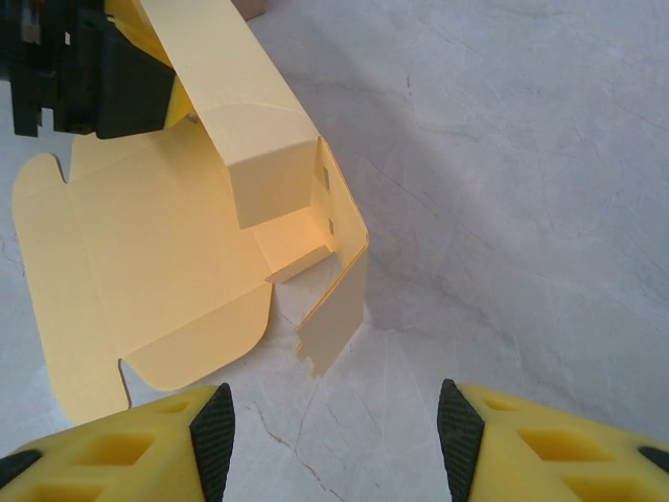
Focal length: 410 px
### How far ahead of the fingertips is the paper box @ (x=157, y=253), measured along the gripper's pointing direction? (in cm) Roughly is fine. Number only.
17

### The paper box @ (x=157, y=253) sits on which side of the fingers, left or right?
left

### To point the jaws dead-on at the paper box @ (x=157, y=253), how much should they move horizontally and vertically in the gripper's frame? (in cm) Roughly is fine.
left by 11, down by 4

